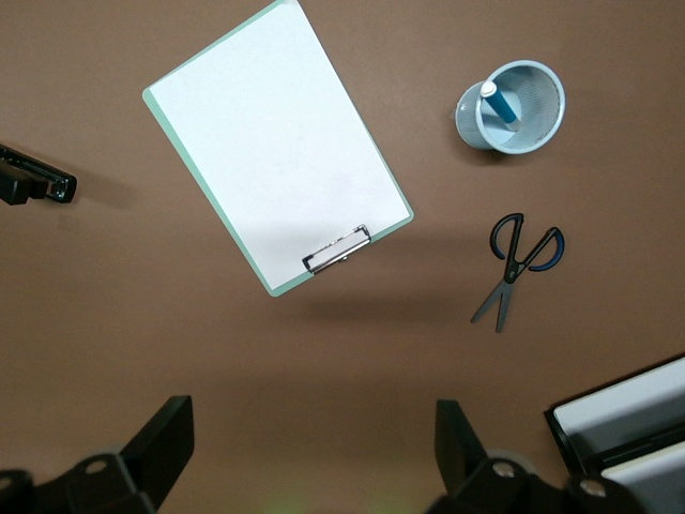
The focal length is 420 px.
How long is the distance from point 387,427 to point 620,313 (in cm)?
36.0

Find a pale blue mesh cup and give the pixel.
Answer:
(543, 126)

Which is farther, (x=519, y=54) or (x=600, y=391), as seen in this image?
(x=600, y=391)

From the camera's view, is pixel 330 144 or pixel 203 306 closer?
pixel 330 144

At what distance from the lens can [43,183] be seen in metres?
0.499

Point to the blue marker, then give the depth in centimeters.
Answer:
(499, 106), 43.4 centimeters

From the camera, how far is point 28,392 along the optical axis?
2.003 ft

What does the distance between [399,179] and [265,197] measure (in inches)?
6.83

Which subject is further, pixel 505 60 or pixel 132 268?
pixel 132 268

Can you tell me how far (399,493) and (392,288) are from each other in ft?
1.078

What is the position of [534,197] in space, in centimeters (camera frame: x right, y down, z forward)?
(24.3, -7.9, 52.8)

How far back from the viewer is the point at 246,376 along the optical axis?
0.596 meters

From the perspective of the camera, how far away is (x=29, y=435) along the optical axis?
627mm

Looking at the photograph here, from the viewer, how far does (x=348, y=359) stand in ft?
1.921

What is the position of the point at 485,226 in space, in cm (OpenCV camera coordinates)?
(18.3, -4.2, 53.8)

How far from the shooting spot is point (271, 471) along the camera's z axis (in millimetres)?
631

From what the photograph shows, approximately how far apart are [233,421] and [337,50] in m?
0.529

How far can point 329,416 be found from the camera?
0.606 m

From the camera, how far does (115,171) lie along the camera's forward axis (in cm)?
53.5
